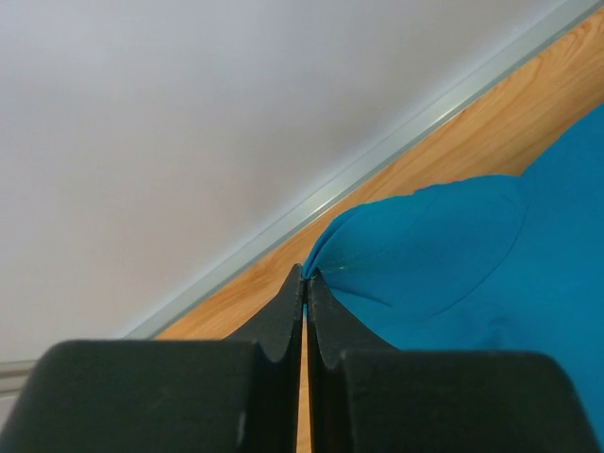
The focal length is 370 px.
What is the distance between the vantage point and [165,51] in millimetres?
223

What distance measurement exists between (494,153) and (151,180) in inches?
12.71

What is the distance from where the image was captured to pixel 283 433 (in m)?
0.06

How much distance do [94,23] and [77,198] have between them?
5.46 inches

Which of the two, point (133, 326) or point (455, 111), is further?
point (133, 326)

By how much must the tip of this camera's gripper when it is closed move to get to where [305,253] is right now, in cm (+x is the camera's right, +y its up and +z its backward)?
(-0.3, -0.7, -27.6)

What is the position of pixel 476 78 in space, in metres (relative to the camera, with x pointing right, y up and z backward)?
(0.178, 0.160, -0.388)

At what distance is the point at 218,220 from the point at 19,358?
0.29 metres

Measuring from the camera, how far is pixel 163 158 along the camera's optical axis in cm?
28.9

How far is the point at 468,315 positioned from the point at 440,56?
0.24 meters

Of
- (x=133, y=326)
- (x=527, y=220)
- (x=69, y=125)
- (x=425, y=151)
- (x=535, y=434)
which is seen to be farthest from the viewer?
(x=133, y=326)

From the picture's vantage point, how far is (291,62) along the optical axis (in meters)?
0.27

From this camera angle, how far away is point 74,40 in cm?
19.5

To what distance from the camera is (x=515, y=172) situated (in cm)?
35.3

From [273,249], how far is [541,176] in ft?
0.94

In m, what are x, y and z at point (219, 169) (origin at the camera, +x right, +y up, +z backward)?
(-0.080, 0.054, -0.331)

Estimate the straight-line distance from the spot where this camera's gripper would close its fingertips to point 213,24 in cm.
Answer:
17.4

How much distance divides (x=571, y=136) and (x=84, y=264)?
459 millimetres

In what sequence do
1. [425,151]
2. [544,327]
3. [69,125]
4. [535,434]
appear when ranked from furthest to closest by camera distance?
[425,151], [544,327], [69,125], [535,434]

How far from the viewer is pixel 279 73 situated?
277 millimetres

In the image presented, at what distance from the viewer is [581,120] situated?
1.036ft

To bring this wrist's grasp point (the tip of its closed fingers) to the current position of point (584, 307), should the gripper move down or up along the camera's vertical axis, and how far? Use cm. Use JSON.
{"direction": "down", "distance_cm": 4.3}

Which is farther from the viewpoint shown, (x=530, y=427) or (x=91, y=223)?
(x=91, y=223)

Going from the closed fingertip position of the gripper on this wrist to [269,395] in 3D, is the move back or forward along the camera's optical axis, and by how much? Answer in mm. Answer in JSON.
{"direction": "back", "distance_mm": 101}

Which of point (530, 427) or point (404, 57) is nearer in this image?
point (530, 427)

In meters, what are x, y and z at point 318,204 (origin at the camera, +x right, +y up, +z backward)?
(0.012, 0.029, -0.435)

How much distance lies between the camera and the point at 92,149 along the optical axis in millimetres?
252
